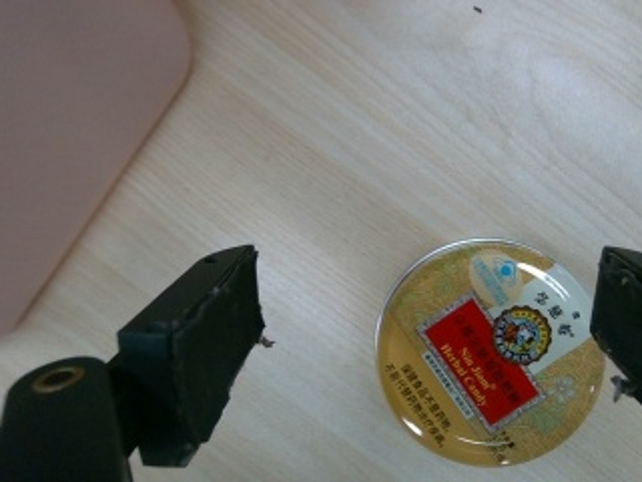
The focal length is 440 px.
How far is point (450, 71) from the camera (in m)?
0.154
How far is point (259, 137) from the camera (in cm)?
15.8
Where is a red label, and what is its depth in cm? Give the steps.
Location: (494, 380)
Edges: (447, 315), (514, 411)
Apparent size = sqrt((514 - 447)^2 + (411 - 315)^2) = 117 px
Actual size ≈ 3.6 cm
Distance = focal length * actual size / apparent size = 440 * 3.6 / 117 = 13.5 cm
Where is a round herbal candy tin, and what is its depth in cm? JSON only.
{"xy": [488, 354], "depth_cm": 13.3}
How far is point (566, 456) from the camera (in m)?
0.156
